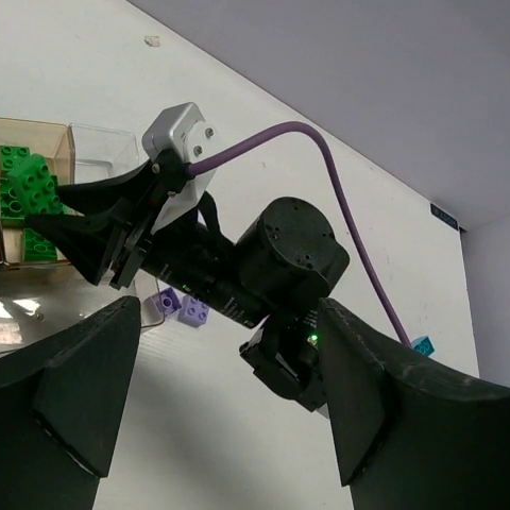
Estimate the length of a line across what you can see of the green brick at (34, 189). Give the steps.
True span ≈ 4.1 cm
Opposite edges: (17, 197), (53, 181)
Apparent span = √((53 − 17)² + (197 − 181)²) = 39 px
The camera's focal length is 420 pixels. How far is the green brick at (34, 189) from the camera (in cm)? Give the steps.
Depth = focal length × true span / apparent span = 420 × 4.1 / 39 = 44.2 cm
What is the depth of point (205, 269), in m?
0.318
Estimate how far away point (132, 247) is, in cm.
29.0
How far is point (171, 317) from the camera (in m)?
0.527
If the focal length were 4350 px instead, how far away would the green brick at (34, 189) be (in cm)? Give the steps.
Depth = focal length × true span / apparent span = 4350 × 4.1 / 39 = 457.3 cm
